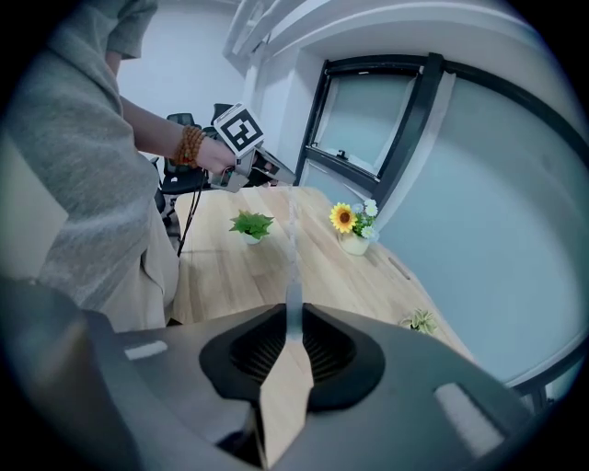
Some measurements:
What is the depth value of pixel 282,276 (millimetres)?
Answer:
349 millimetres
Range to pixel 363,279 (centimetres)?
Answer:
39.9 centimetres
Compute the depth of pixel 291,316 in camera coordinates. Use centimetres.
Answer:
10.3 centimetres
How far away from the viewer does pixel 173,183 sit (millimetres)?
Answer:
1112 millimetres
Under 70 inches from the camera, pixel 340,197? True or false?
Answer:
true
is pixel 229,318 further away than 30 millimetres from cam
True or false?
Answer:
true
